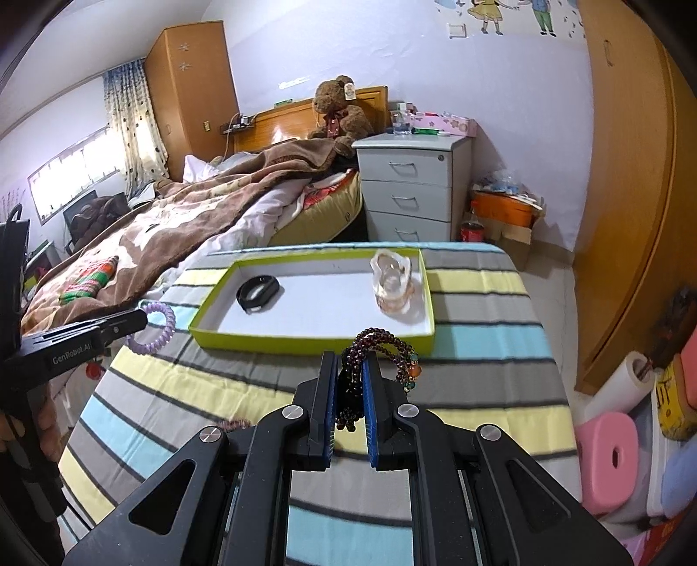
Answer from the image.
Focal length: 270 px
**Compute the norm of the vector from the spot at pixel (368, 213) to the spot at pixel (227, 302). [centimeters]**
89.5cm

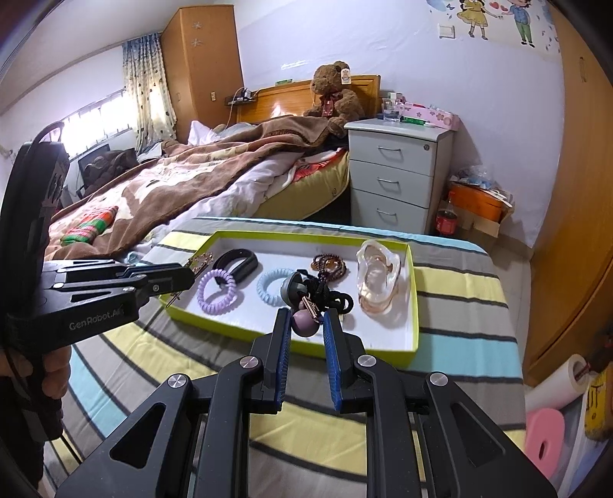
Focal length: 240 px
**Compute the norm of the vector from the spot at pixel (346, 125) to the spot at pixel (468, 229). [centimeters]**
72.4cm

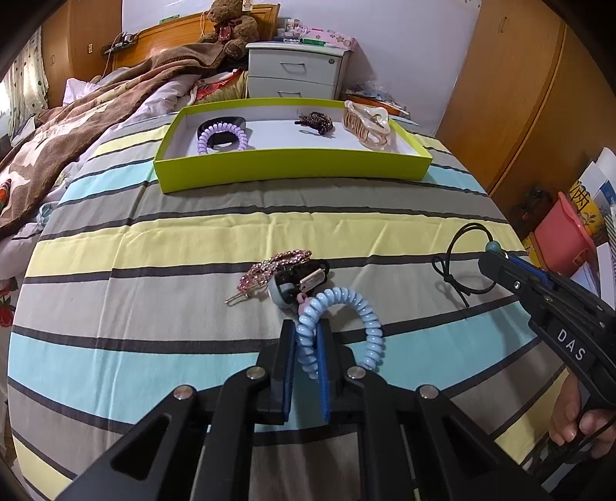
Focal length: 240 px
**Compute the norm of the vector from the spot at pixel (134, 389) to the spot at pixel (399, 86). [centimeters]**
154.5cm

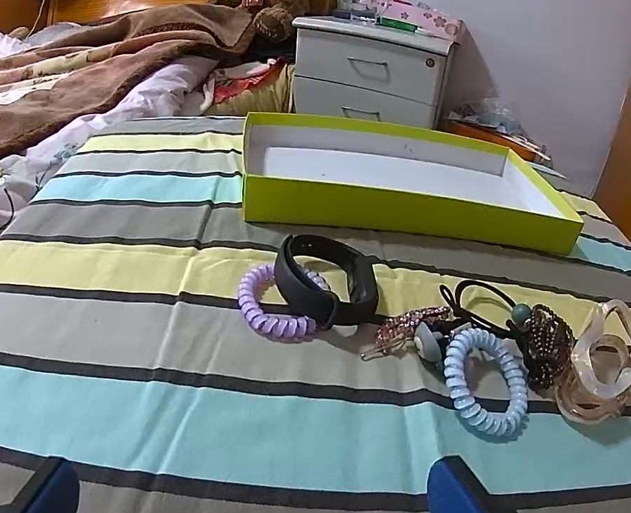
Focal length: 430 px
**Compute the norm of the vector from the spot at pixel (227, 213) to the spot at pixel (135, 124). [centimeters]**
24.3cm

